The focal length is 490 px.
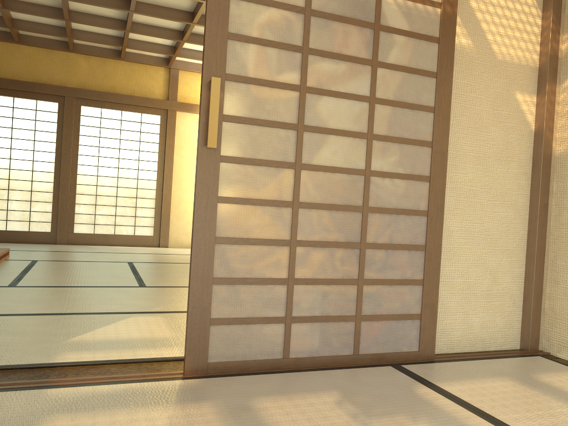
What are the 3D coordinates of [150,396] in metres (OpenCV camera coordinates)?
(-0.51, 0.70, 1.87)

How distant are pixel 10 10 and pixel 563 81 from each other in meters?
5.97

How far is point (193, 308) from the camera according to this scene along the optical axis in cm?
213

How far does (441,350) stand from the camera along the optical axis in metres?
2.76

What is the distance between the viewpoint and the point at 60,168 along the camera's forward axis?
7.40 metres

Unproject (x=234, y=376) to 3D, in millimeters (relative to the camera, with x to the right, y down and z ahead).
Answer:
(-214, 714, 2144)

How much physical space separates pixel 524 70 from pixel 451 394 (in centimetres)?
195

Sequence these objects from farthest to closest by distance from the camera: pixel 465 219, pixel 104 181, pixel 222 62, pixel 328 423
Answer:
pixel 104 181 > pixel 465 219 > pixel 222 62 > pixel 328 423

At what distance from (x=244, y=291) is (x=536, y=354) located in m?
1.80

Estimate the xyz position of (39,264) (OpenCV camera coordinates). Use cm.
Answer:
(-255, 54, 513)

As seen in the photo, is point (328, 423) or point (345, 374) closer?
point (328, 423)

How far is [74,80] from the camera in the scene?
24.4 feet

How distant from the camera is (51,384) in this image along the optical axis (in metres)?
1.93

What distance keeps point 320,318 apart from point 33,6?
5.65 meters

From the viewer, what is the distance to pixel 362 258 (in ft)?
7.98

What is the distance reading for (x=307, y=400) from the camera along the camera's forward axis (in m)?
1.93

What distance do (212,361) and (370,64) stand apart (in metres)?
1.59

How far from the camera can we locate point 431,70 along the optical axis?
8.38 ft

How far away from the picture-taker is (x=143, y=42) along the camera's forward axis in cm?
709

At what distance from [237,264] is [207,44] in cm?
97

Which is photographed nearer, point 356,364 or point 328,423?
point 328,423

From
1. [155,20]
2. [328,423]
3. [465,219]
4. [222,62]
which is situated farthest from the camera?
[155,20]

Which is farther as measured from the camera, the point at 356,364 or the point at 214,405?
the point at 356,364
